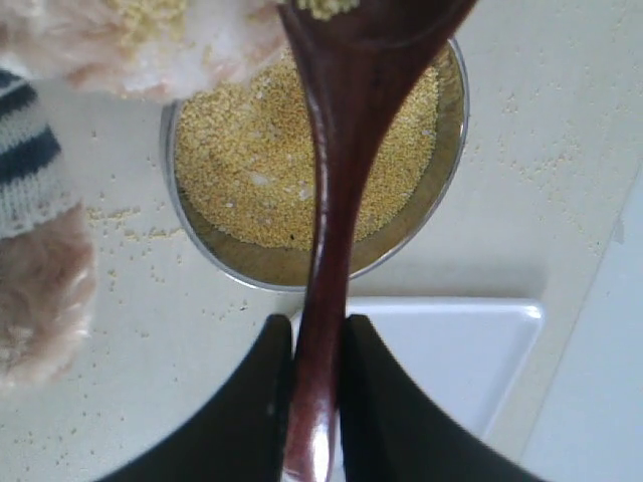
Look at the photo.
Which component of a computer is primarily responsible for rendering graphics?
The graphics processing unit (GPU).
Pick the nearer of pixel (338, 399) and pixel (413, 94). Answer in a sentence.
Looking at pixel (338, 399) and pixel (413, 94), what sits nearer the lens is pixel (338, 399).
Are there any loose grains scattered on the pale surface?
Yes, some grains are scattered on it.
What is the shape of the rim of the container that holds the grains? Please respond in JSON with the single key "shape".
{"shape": "round"}
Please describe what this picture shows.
A dark reddish-brown spoon is held by black gripper fingers above a round container of small yellow grains, with a white tray, a fluffy pinkish item and scattered grains on a pale surface.
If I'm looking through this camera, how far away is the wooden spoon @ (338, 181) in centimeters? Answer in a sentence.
Along the camera's viewing axis, the wooden spoon @ (338, 181) is 9.9 cm out.
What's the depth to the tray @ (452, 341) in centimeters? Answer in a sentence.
Along the camera's viewing axis, the tray @ (452, 341) is 41.9 cm out.
